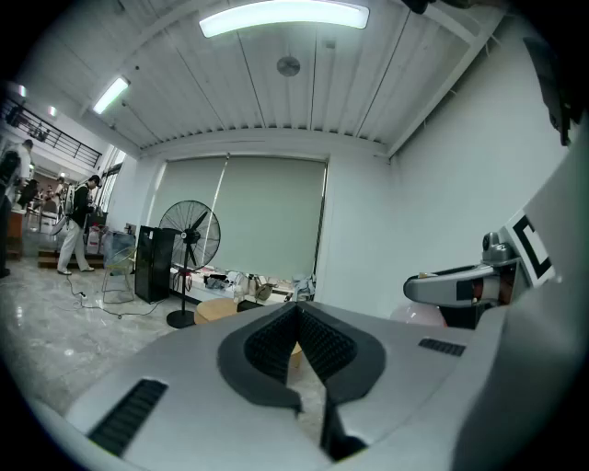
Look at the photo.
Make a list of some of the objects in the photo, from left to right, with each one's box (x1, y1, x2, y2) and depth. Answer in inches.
green roller blind: [150, 157, 325, 279], 79.3 in
black pedestal fan: [159, 201, 221, 328], 51.3 in

